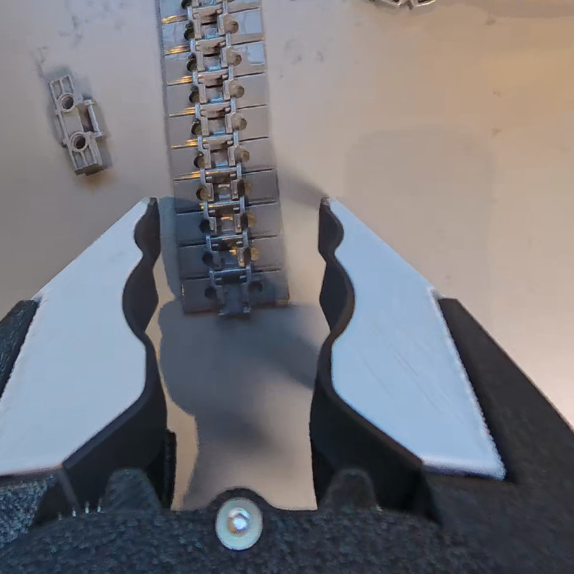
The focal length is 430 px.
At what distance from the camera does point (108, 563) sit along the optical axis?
0.050 meters

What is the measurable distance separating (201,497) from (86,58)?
0.171m

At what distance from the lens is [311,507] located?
0.160 metres

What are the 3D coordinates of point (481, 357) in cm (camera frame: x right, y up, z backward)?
(3.5, -1.2, -8.5)

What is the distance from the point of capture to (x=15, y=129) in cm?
15.5

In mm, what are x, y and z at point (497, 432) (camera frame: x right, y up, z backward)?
(31, -21, -72)

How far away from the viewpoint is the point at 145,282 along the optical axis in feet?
0.326

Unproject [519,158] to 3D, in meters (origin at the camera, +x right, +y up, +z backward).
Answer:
(0.078, 0.045, -0.152)

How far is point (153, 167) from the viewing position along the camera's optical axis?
15.5cm

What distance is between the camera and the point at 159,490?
0.524 ft

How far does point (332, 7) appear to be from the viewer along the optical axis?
0.151 meters

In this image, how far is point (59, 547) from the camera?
0.050m

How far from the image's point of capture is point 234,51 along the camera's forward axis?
0.496 feet
